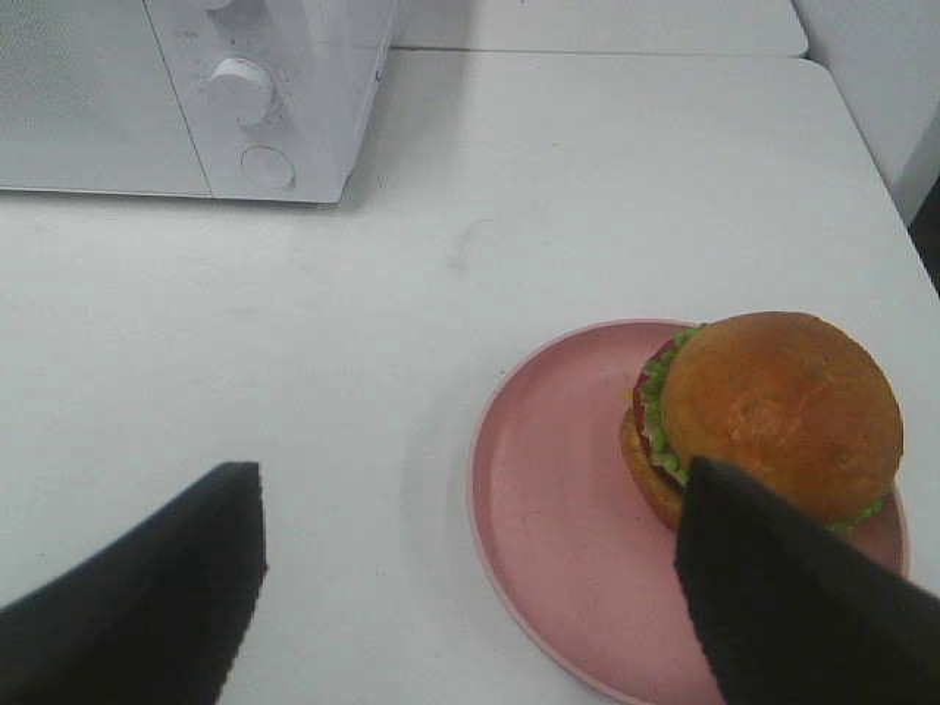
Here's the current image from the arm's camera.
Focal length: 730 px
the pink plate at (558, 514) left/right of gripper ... right
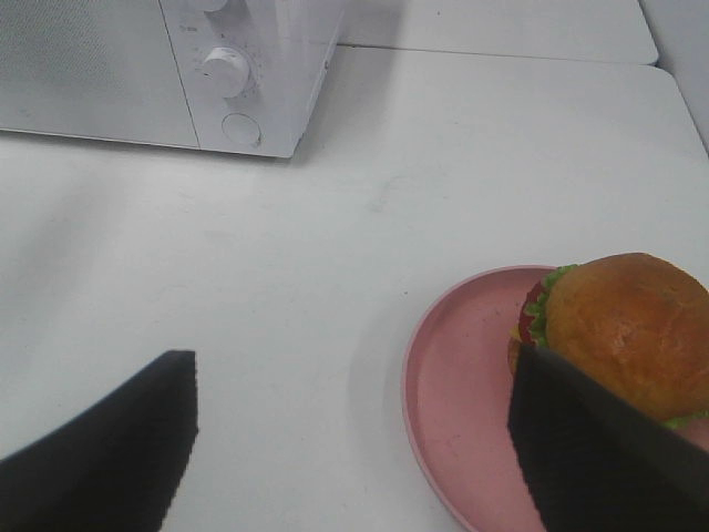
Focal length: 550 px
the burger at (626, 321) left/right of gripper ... right
